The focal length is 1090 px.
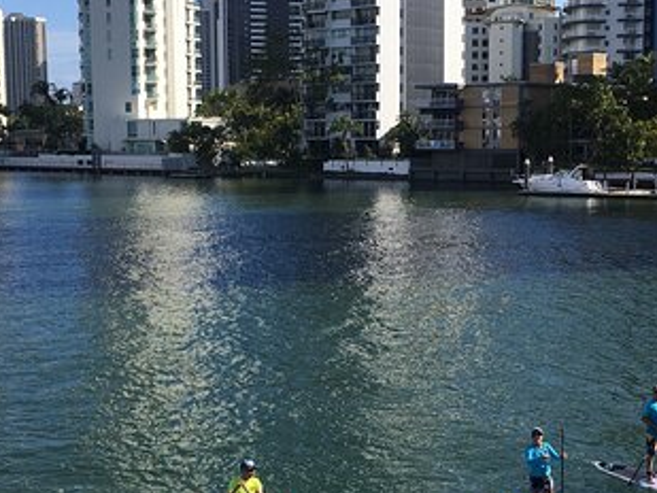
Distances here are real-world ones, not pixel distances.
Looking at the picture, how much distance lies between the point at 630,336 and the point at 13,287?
36.4 metres

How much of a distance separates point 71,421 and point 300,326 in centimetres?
1858

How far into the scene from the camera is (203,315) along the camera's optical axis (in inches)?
2204

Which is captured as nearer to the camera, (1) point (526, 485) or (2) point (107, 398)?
(1) point (526, 485)

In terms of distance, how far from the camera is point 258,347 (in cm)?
4772

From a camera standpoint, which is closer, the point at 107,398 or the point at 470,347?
the point at 107,398

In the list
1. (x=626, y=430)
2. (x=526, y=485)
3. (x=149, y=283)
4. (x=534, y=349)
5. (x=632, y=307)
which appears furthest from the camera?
(x=149, y=283)

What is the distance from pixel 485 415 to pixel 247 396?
8.67 meters

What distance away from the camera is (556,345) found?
156 ft

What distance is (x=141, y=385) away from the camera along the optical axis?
4068 centimetres

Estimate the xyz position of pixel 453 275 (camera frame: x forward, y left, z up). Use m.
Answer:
(70.49, -8.11, -1.88)

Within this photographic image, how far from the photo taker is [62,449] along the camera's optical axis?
3267 cm

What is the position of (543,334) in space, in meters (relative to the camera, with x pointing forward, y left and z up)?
(50.19, -9.90, -4.09)

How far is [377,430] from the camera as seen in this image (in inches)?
1362

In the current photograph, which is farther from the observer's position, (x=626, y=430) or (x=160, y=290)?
(x=160, y=290)

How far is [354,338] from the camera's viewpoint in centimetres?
4958

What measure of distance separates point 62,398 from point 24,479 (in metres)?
8.83

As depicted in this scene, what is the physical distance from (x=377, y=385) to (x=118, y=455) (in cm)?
1182

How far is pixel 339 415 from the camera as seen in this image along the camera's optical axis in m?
36.5

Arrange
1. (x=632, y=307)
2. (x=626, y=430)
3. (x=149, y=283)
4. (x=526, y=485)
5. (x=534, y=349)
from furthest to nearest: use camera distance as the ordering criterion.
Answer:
(x=149, y=283), (x=632, y=307), (x=534, y=349), (x=626, y=430), (x=526, y=485)

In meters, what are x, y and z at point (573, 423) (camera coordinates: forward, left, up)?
(35.31, -7.95, -5.78)

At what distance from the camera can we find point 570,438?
111 feet

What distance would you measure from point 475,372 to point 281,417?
9.57 meters
